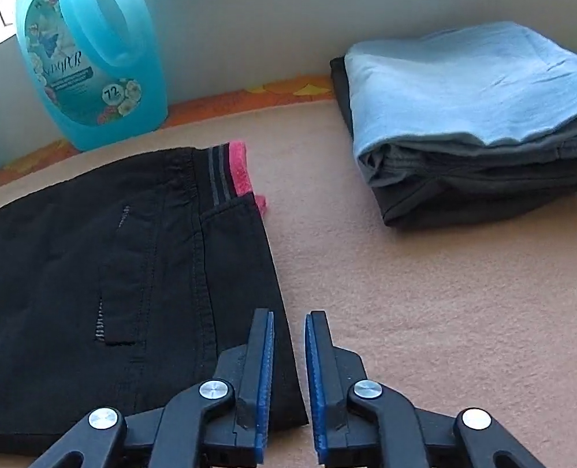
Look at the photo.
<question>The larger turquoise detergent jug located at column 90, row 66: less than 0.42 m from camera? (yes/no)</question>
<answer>Yes</answer>
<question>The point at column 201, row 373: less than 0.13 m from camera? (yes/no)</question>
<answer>No</answer>
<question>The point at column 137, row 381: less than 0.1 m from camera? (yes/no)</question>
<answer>No</answer>
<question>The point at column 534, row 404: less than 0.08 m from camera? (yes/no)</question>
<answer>No</answer>
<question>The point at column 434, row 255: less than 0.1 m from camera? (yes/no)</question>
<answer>No</answer>
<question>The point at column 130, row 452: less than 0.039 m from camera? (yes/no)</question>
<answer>No</answer>
